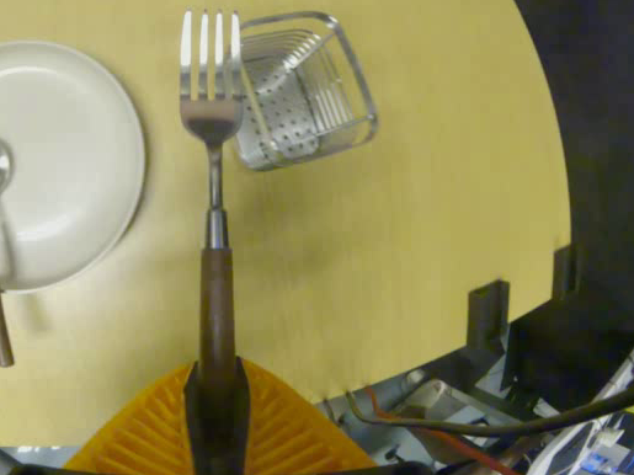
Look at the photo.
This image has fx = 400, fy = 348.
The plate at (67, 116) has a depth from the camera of 24.4 centimeters.
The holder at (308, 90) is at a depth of 32.1 centimeters.
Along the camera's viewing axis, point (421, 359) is 40.0 centimeters out.
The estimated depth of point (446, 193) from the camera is 38.9 centimeters.
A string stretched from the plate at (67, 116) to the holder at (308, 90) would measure 19.8 centimeters.
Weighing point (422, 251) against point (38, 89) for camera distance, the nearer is point (38, 89).
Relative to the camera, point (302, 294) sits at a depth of 33.5 centimeters.
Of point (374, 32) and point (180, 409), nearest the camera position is point (180, 409).
